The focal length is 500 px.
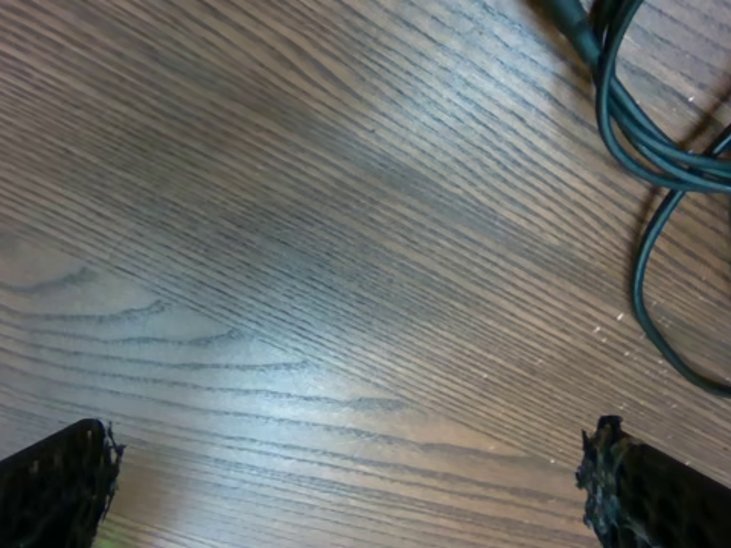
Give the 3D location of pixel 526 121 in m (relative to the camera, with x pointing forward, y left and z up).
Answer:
(0.177, -0.057, 0.055)

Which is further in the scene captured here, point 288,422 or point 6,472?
point 288,422

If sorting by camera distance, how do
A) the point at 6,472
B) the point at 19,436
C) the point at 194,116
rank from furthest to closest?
the point at 19,436, the point at 194,116, the point at 6,472

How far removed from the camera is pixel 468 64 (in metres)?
0.169

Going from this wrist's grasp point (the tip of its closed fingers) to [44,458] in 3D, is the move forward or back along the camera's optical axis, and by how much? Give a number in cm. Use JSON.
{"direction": "back", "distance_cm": 2.0}

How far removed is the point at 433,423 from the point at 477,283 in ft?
0.235

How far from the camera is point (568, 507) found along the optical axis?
254mm

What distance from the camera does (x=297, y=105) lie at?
171 mm

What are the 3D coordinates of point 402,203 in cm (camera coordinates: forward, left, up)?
(18.6, -1.4, 2.7)

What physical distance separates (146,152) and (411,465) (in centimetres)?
17.9

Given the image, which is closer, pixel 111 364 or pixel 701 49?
pixel 701 49

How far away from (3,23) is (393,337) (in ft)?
0.576

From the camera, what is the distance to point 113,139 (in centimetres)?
17.1

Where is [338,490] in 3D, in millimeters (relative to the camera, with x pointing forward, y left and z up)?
(241, 13, -106)

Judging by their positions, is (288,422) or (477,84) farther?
(288,422)

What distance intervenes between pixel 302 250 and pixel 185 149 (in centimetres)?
5.6

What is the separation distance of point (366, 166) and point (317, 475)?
149 millimetres

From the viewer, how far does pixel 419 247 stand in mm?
193

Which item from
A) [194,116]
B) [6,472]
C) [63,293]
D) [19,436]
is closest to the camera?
[6,472]

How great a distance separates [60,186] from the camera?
17.6cm

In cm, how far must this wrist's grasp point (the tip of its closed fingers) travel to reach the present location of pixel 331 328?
11.2

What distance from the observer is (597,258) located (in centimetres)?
20.0

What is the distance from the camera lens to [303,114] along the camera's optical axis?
17.2cm

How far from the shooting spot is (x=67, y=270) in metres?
0.189

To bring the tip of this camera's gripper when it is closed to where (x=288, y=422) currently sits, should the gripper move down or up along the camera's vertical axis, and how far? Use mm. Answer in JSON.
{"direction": "down", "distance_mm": 33}

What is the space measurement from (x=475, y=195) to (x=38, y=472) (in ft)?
0.516

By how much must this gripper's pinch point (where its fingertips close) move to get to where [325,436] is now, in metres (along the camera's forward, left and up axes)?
(0.132, 0.016, -0.041)
